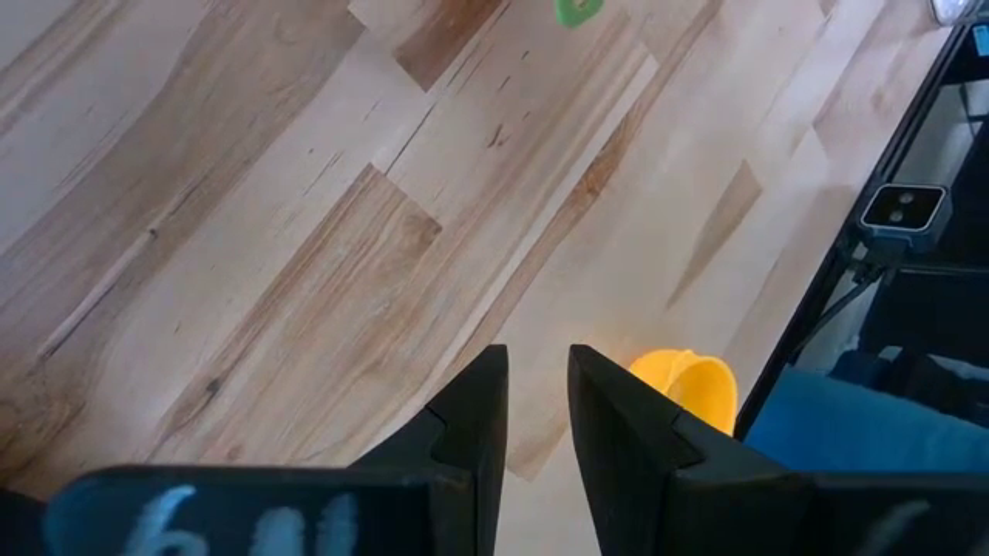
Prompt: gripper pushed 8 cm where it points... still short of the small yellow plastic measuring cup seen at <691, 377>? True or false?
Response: true

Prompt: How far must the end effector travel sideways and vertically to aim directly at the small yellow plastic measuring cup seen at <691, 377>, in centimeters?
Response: right 10.2 cm, down 9.6 cm

